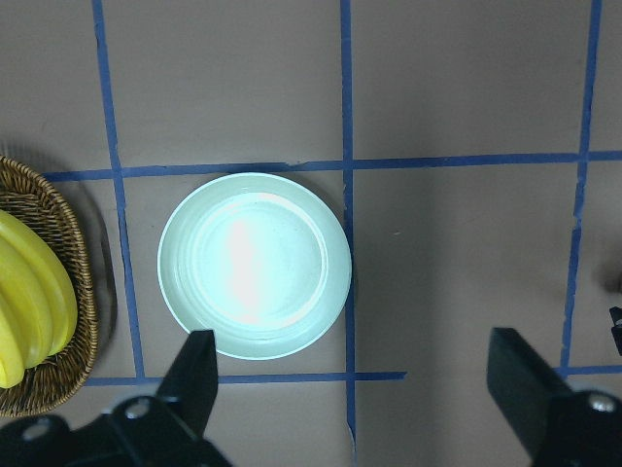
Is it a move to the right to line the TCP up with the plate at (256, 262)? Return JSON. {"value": false}
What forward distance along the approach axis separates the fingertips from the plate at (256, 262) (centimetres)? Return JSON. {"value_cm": 31.5}
